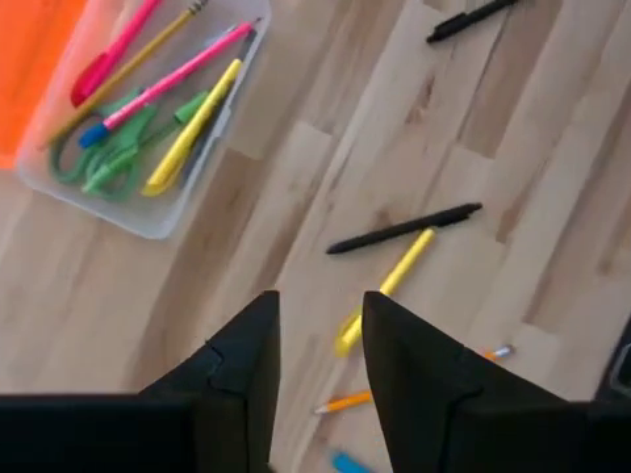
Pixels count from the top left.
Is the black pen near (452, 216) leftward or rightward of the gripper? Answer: Right.
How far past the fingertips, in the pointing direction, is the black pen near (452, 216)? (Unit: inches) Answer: 10.6 inches.
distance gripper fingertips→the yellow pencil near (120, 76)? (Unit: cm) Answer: 32.4 centimetres.
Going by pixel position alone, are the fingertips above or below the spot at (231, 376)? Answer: Above.
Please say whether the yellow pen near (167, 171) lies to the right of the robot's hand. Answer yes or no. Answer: No.
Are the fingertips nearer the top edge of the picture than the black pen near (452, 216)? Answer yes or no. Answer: No.
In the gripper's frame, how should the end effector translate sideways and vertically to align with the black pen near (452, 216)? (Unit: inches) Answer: Right by 5.4 inches; down by 2.1 inches.
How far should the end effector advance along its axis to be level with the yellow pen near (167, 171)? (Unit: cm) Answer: 25.7 centimetres.
